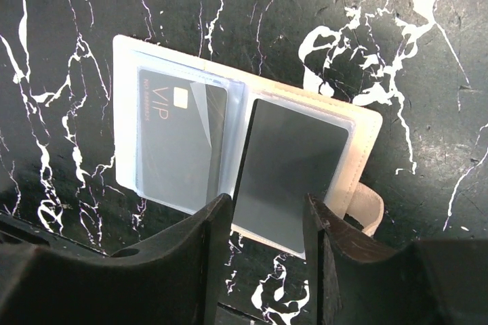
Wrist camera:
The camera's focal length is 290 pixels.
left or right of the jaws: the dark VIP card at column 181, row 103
left
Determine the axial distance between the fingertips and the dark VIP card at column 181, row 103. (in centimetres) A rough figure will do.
6 cm
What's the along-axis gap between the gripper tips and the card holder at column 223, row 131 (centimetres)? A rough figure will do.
5 cm
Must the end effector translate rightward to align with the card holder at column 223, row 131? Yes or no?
no
